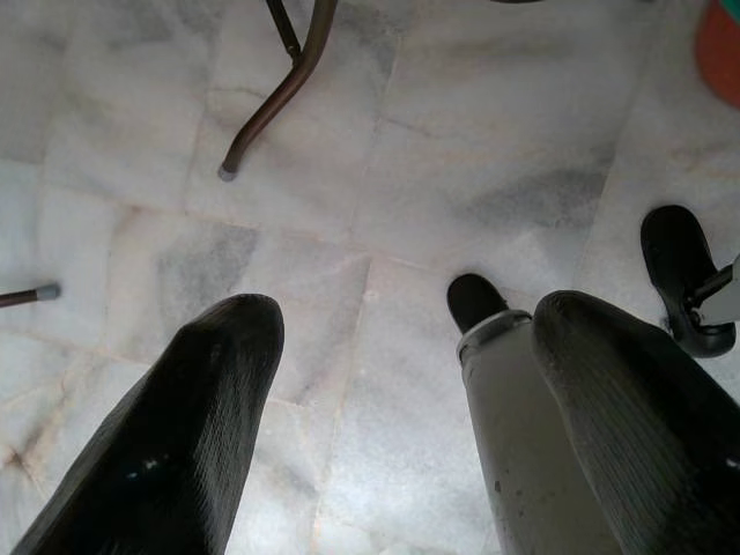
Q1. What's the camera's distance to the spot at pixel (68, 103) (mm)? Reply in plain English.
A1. The range from the camera to the spot at pixel (68, 103) is 808 mm.

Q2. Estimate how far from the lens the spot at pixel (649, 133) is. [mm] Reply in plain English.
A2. Relative to the camera, the spot at pixel (649, 133) sits at a depth of 601 mm.

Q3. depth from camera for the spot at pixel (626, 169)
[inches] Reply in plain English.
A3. The distance between the lens and the spot at pixel (626, 169) is 23.9 in.

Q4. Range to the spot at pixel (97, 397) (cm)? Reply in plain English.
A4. Relative to the camera, the spot at pixel (97, 397) sits at a depth of 76.3 cm.

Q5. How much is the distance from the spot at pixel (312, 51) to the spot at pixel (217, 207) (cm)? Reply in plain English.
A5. The straight-line distance between the spot at pixel (312, 51) and the spot at pixel (217, 207) is 30.4 cm.

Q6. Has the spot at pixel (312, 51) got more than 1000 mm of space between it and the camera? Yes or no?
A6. No.

